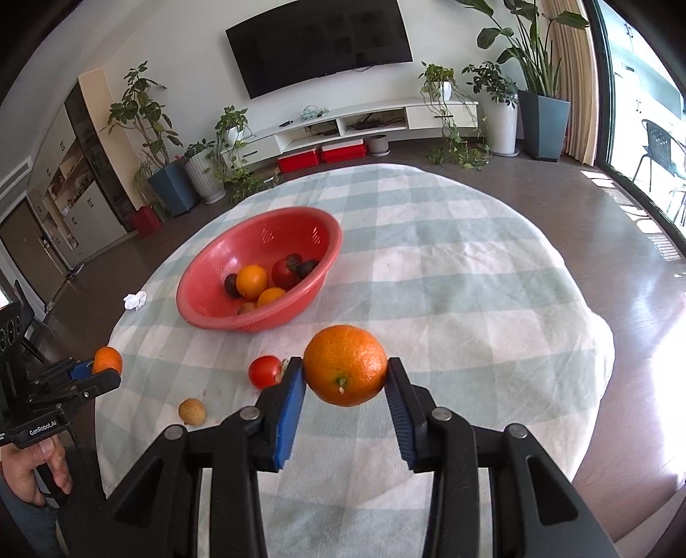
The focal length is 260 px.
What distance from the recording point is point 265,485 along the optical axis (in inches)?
6.20

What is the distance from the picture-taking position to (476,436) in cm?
6.7

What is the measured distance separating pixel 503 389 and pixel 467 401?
31 mm

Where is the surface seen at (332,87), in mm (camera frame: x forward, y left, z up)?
(1592, 88, 1668)

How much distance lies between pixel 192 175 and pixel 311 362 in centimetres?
244.5

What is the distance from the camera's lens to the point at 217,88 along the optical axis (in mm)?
1520

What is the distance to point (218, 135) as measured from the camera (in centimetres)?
171.9

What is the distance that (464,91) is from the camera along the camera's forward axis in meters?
1.32

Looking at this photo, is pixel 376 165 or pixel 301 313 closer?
pixel 301 313

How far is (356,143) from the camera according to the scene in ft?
5.84

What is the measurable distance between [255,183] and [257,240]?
187.6cm

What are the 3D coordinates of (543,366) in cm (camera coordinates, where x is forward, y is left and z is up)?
(16.2, -16.1, -5.4)

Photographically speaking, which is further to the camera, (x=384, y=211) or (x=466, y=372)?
(x=384, y=211)

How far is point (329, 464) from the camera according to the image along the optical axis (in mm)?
163

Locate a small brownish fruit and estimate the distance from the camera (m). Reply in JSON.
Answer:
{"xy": [192, 411], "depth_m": 0.193}

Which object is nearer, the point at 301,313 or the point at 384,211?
the point at 301,313

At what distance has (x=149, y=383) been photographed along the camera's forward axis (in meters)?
0.25

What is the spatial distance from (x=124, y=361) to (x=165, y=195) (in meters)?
2.49
